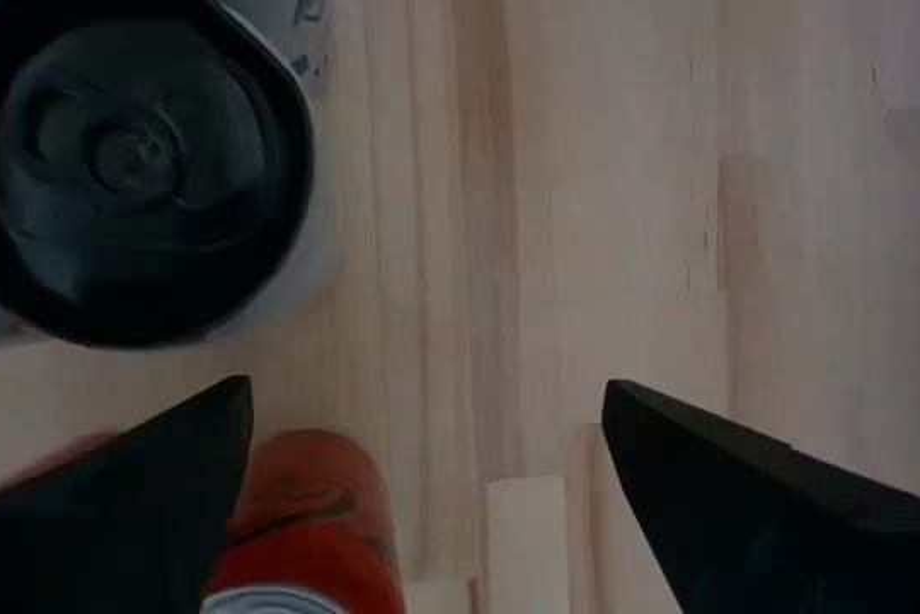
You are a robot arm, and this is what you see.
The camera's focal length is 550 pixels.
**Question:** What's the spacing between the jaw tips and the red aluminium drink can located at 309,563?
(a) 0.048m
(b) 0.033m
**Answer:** a

